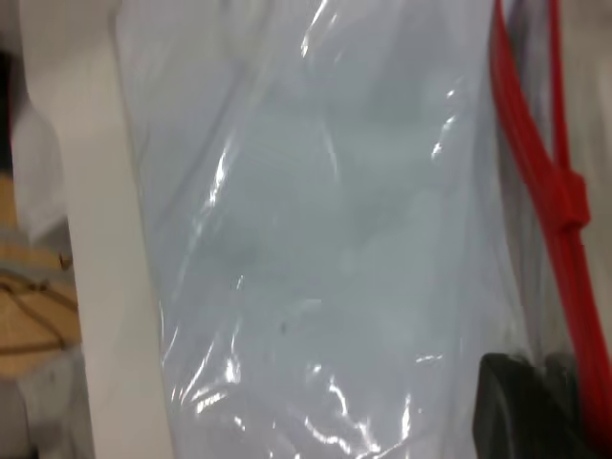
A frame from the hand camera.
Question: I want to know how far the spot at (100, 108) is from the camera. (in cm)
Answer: 36.0 cm.

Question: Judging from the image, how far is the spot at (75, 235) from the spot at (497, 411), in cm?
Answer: 30.6 cm.

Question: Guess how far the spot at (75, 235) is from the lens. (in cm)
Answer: 35.4 cm.

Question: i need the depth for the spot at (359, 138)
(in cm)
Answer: 24.8 cm.

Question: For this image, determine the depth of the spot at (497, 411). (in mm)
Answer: 101 mm.

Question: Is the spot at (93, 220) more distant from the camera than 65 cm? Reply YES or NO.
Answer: NO.

